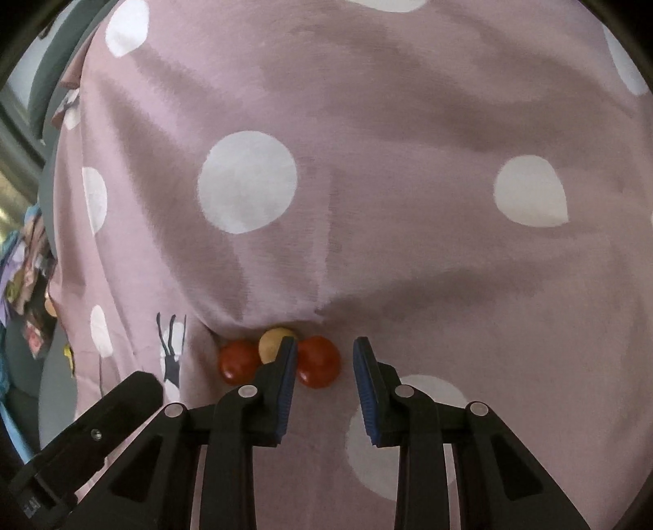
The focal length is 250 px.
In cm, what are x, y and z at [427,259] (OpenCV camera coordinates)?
(5.1, -1.0, 11.9)

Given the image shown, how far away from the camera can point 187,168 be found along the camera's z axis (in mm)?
143

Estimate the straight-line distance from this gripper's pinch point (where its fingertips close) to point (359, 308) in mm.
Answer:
27

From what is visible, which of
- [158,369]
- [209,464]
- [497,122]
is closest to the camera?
[209,464]

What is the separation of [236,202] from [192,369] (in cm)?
11.0

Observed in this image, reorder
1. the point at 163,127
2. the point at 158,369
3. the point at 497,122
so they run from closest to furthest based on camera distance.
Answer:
1. the point at 497,122
2. the point at 163,127
3. the point at 158,369

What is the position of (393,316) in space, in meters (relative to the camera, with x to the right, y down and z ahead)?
(0.036, 0.020, 0.130)

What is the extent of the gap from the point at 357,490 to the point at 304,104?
8.84 inches

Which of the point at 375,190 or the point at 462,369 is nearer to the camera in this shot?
the point at 462,369

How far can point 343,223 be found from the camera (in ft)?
0.454

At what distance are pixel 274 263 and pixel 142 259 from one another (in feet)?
0.424

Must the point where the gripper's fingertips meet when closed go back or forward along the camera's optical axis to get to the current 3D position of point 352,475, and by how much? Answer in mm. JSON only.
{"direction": "back", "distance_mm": 25}

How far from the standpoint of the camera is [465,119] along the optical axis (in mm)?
112

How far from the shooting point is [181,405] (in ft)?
0.217

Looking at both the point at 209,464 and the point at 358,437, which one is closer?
the point at 209,464

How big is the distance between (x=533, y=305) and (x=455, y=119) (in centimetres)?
11.6

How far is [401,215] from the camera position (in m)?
0.136

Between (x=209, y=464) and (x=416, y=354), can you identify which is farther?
(x=416, y=354)

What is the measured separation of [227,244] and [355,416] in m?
0.126

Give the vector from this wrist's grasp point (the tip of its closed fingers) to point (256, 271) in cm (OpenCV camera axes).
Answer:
(-4.1, -4.1, 1.3)

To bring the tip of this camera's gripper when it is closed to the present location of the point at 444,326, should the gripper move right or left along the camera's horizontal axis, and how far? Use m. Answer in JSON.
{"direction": "right", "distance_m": 0.062}

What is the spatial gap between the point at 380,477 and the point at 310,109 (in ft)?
0.702

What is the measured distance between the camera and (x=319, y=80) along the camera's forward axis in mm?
113

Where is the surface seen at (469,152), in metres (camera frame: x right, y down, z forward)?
(0.095, -0.084, 0.131)

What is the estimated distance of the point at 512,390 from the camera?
0.094 m

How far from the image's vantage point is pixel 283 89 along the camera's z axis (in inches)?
4.74

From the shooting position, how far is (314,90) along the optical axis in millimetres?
119
